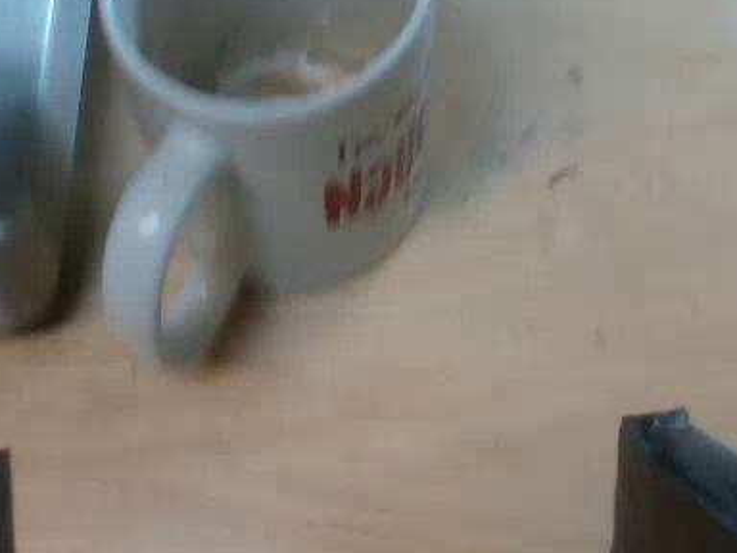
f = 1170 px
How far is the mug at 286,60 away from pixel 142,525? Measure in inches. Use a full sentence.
From the mug at 286,60 to pixel 142,525 it is 5.8 in.
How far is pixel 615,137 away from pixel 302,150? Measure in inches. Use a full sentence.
From pixel 615,137 to pixel 302,150 it is 5.2 in.
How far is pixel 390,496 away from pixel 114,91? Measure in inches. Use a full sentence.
From pixel 390,496 to pixel 114,91 it is 6.4 in.
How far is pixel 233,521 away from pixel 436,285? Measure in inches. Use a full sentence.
From pixel 233,521 to pixel 436,285 it is 3.6 in.
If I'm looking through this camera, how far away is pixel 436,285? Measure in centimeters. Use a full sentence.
From where the picture was taken, pixel 436,285 is about 35.0 cm away.
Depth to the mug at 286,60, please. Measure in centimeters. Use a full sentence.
The mug at 286,60 has a depth from the camera of 36.6 cm.
